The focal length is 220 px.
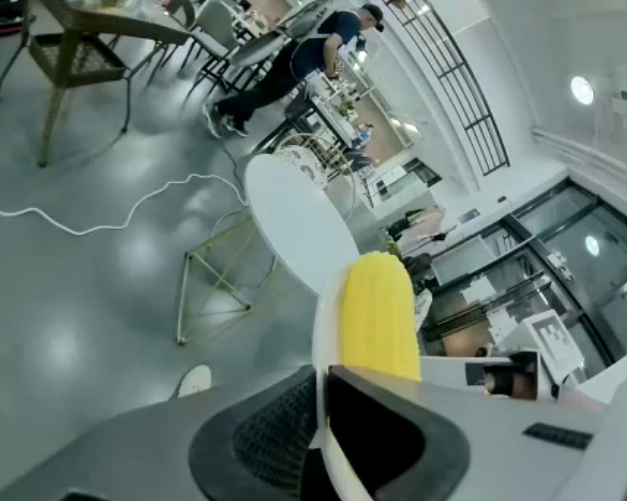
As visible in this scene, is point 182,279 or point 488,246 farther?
point 488,246

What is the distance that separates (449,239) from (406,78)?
3.65 m

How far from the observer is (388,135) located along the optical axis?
5.56 meters

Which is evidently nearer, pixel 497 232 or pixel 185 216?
pixel 185 216

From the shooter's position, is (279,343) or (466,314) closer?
(279,343)

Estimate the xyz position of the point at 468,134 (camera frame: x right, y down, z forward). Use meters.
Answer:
(3.596, -2.770, 4.247)

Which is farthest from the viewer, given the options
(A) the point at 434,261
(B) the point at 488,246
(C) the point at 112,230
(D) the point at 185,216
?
(A) the point at 434,261

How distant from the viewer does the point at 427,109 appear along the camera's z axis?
4105 mm

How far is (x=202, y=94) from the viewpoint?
1.83 m

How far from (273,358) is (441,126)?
5492 mm

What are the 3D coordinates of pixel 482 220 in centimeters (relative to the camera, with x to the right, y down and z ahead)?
(371.3, -69.2, 416.0)

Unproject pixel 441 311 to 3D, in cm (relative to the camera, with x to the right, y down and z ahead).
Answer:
(251.5, 118.2, 389.0)

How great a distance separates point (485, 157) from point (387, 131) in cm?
264.5

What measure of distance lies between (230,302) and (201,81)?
7.782 feet

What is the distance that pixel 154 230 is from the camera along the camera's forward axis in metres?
0.88

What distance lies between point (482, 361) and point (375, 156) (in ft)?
21.64

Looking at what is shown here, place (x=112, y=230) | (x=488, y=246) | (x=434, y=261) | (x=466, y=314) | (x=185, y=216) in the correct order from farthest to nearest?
1. (x=434, y=261)
2. (x=488, y=246)
3. (x=466, y=314)
4. (x=185, y=216)
5. (x=112, y=230)

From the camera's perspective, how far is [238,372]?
0.86 m

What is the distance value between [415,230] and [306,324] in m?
4.18

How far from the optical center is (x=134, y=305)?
667mm

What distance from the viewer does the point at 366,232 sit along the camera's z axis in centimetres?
433.0

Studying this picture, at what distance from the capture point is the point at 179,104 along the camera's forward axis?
1.46 m

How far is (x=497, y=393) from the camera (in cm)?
12.8
